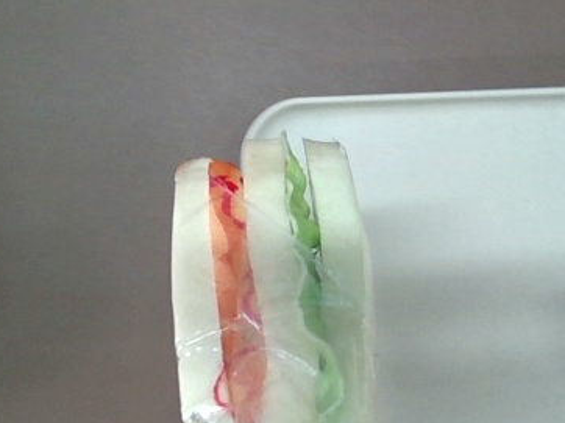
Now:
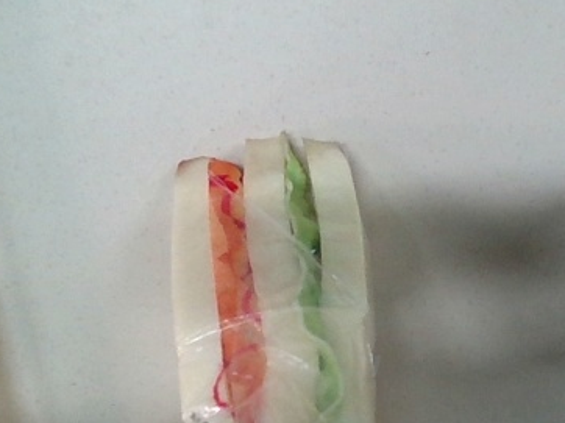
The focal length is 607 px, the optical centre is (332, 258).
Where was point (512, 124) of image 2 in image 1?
out of view
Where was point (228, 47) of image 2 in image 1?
[424, 183]
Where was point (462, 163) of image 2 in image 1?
[542, 255]
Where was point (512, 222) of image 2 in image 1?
out of view
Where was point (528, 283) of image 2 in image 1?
out of view
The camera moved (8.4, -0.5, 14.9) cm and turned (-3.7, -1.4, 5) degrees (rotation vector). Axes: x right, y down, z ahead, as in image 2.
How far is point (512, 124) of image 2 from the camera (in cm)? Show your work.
In image 1: out of view, so can't triangulate
Depth ~ 18.0 cm
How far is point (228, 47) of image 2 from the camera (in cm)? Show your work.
In image 1: (424, 183)
Lens distortion: small
Without the rotation = (424, 183) rotated by (3.7, 1.4, -5) degrees = (432, 134)
Parallax in x = 432 - 228 = 204 px
Pixels from centre = 432 - 332 = 100 px
Depth = (focal length * move right - pixels from centre * move ahead) / parallax = (607 * 8.4 - 100 * 14.9) / 204 = (5098.8 - 1490) / 204 = 3608.8 / 204 = 17.7 cm
